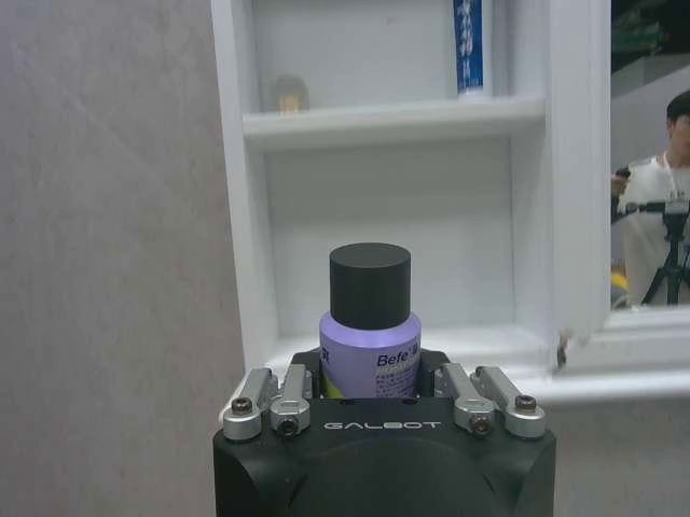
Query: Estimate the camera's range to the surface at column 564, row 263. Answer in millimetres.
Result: ~354 millimetres
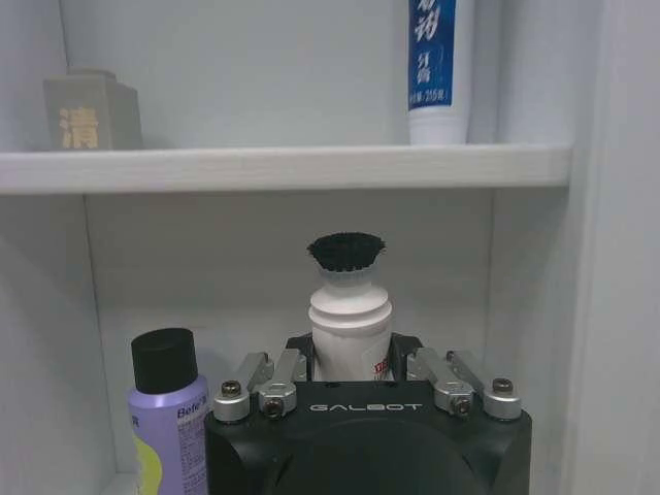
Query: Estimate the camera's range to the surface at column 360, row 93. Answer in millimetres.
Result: ~227 millimetres
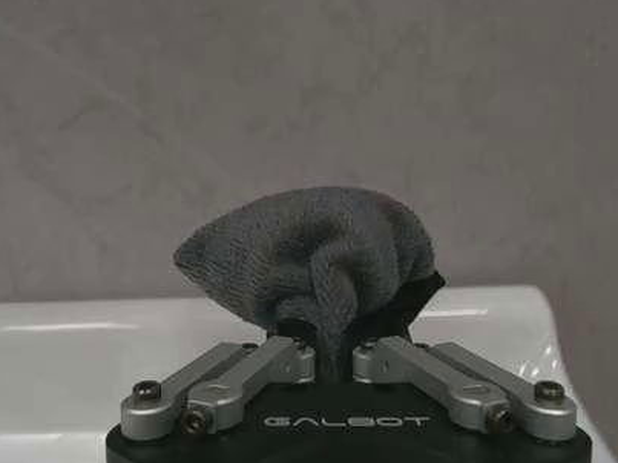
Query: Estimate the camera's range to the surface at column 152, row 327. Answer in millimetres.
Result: ~306 millimetres
